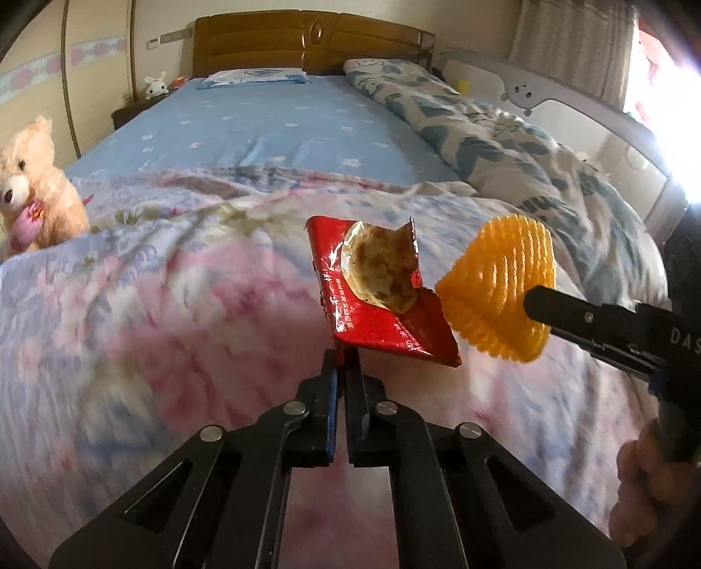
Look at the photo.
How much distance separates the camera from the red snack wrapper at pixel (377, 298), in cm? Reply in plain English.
Relative to the camera, the red snack wrapper at pixel (377, 298) sits at a depth of 11.2 cm.
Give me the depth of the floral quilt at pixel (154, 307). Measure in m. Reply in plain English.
The distance from the camera to the floral quilt at pixel (154, 307) is 0.150 m.
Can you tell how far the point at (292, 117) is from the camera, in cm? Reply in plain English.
The range from the camera to the point at (292, 117) is 69.2 cm.
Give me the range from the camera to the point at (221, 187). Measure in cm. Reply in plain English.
The camera is separated from the point at (221, 187) by 35.0 cm.
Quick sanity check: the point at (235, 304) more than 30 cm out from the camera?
no
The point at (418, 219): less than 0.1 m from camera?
no
